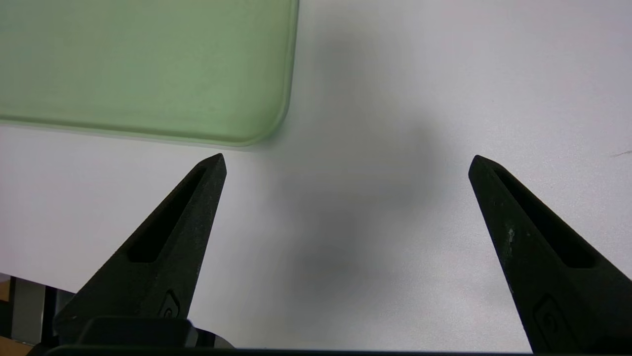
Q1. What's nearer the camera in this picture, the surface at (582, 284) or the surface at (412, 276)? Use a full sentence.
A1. Measured from the camera, the closer of the surface at (582, 284) and the surface at (412, 276) is the surface at (582, 284).

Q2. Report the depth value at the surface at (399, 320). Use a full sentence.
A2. The surface at (399, 320) is at a depth of 20.5 centimetres.

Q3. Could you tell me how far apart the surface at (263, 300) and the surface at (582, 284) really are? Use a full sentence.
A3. The 3D distance between the surface at (263, 300) and the surface at (582, 284) comes to 20.1 centimetres.

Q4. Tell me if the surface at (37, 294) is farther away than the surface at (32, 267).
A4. yes

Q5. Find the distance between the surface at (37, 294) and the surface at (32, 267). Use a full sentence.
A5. A string stretched from the surface at (37, 294) to the surface at (32, 267) would measure 18.3 centimetres.

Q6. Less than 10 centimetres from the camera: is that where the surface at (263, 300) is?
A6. no

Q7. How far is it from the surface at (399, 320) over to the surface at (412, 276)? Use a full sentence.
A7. distance from the surface at (399, 320) to the surface at (412, 276) is roughly 3.0 centimetres

